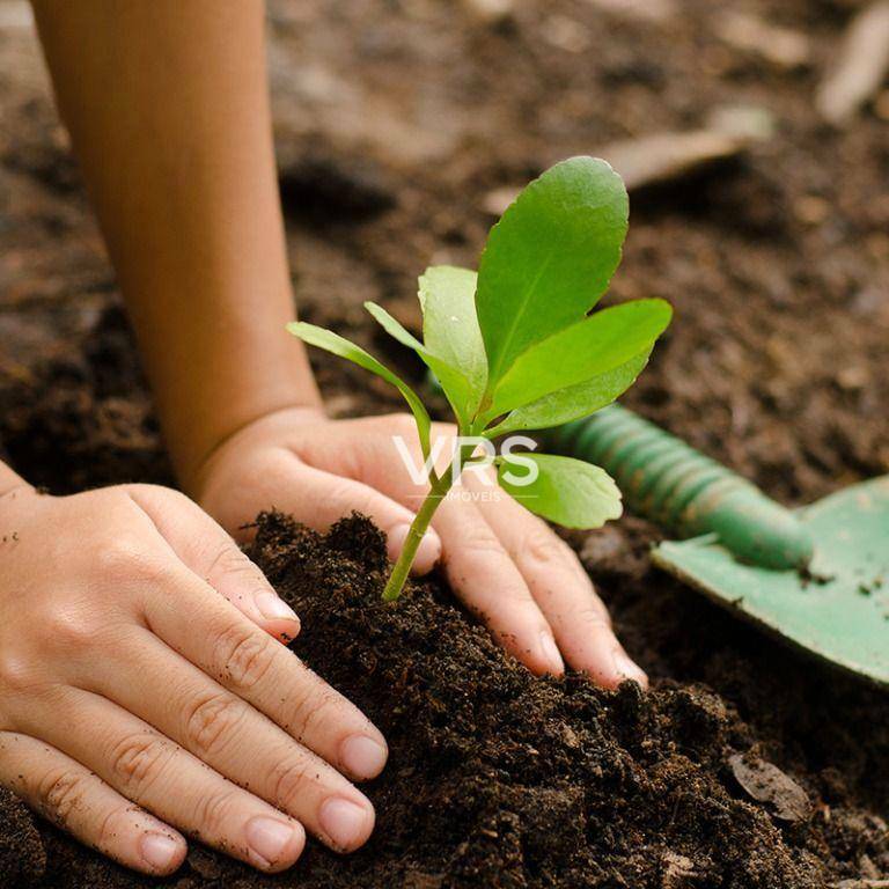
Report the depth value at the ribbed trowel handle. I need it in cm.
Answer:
55.4
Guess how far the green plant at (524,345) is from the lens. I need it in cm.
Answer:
38.9
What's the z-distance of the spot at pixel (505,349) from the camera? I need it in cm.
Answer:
38.9
